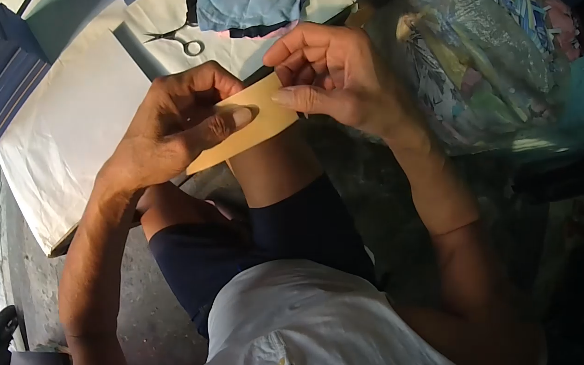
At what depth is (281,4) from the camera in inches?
12.61

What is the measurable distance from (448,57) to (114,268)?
799 mm

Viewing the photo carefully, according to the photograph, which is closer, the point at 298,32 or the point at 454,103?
the point at 298,32

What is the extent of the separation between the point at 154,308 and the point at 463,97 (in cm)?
133.1

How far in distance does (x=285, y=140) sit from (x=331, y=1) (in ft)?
0.69

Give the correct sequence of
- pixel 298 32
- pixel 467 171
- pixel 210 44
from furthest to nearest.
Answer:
pixel 467 171 → pixel 210 44 → pixel 298 32

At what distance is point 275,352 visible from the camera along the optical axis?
248 millimetres

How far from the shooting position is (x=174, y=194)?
0.67 m

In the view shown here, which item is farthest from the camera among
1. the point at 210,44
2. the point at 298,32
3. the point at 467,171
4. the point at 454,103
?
the point at 467,171

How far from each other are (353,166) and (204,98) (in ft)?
3.15

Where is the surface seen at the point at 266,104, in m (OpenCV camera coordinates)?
(-0.020, -0.063, 0.222)

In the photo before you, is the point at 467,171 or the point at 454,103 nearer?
the point at 454,103

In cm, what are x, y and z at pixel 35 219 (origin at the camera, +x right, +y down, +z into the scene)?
(-36.5, 6.6, 28.4)

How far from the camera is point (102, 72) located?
29.2 cm

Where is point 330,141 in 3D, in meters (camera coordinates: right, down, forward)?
(0.149, -0.156, 1.079)

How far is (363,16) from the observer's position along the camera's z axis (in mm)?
1108

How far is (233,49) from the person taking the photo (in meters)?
0.32

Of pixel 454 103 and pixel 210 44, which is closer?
pixel 210 44

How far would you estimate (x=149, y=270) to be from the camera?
1.02 meters

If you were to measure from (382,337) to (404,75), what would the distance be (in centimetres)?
74.9

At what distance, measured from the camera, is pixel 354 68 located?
0.677 feet

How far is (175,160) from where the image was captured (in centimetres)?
19.5

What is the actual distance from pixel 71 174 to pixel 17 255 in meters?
1.49
